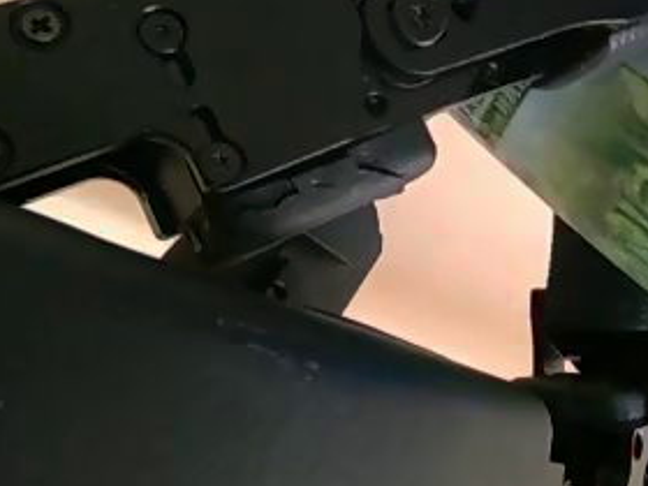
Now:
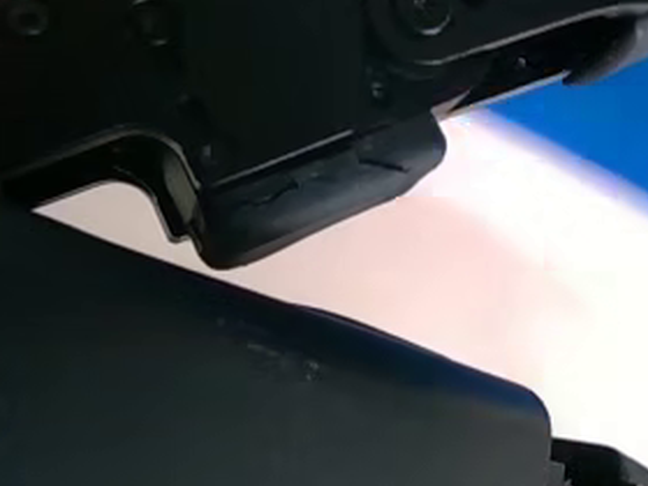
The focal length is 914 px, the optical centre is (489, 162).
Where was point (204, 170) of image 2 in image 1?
on the gripper
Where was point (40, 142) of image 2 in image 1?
on the gripper
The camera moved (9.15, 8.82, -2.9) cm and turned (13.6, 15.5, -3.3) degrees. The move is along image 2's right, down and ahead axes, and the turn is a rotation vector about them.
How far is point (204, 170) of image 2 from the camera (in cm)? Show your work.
Match in image 1: it moves with the camera, so can't triangulate
Estimated depth: about 7.7 cm
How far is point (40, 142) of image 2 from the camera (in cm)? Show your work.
Match in image 1: it moves with the camera, so can't triangulate
Estimated depth: about 7.2 cm
